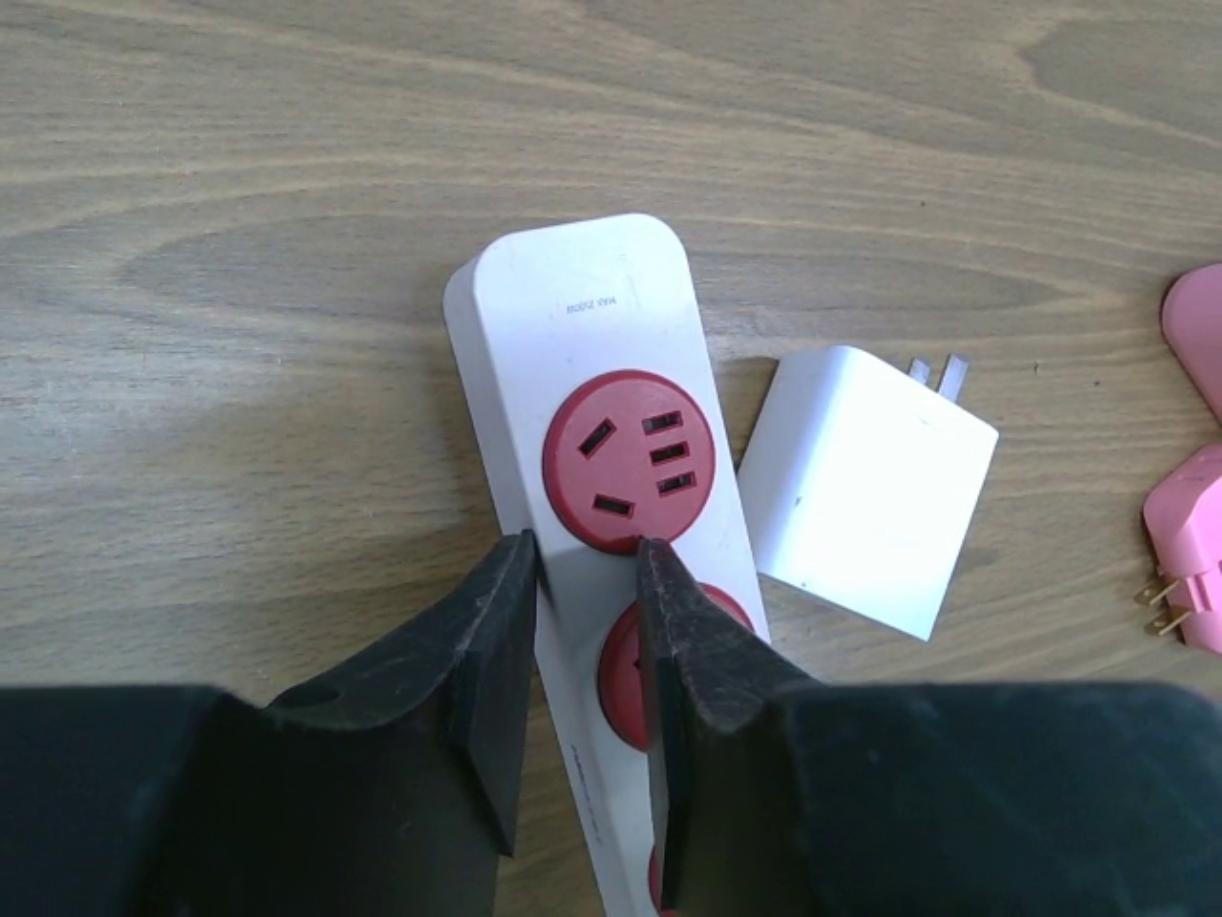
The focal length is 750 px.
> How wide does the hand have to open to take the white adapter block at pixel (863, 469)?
2.3 inches
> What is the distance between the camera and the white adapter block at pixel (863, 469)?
6.7 inches
